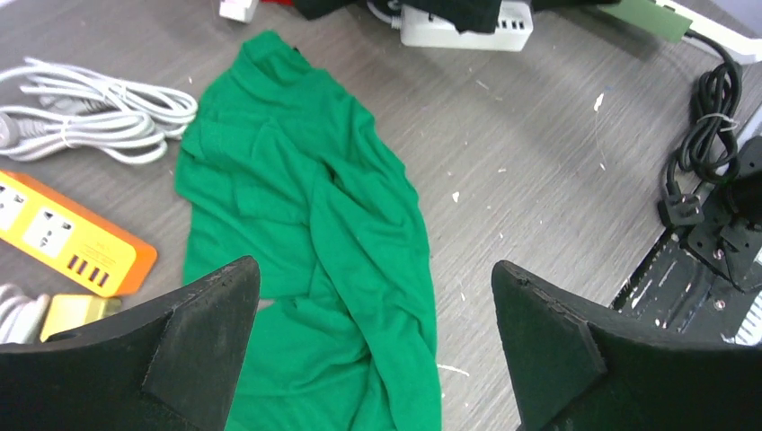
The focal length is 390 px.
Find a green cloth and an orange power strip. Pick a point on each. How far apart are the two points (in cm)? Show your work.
Green cloth: pixel (297, 189), depth: about 37.7 cm
Orange power strip: pixel (51, 228), depth: about 33.1 cm
Gap across the image: about 20.7 cm
Depth gap = 37.7 - 33.1 = 4.6 cm
Straight-line distance = sqrt(gap across the image^2 + depth gap^2) = sqrt(20.7^2 + 4.6^2) = 21.2 cm
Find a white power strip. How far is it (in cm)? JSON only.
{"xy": [427, 30], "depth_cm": 45.6}
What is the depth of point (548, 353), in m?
0.098
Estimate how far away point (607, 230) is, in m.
0.424
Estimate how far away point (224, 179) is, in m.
0.382
